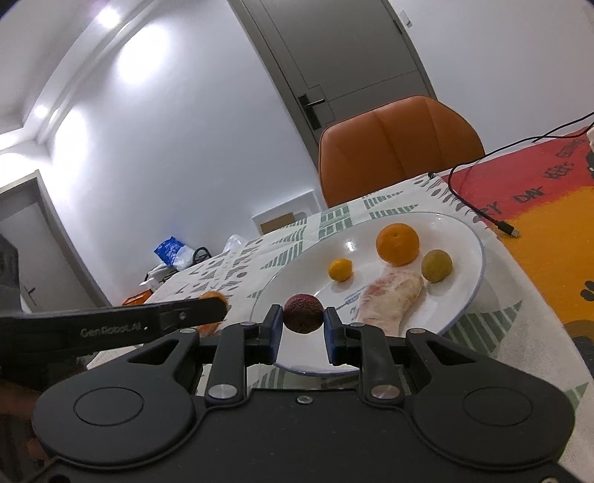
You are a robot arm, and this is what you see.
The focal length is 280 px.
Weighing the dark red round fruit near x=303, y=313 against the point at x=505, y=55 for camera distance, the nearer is the dark red round fruit near x=303, y=313.
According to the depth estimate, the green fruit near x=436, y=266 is 20.6 cm from the camera.
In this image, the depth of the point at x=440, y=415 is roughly 4.5 cm.
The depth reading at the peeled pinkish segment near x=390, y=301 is 20.4 cm.
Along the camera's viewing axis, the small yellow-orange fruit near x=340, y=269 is 28.3 cm out.
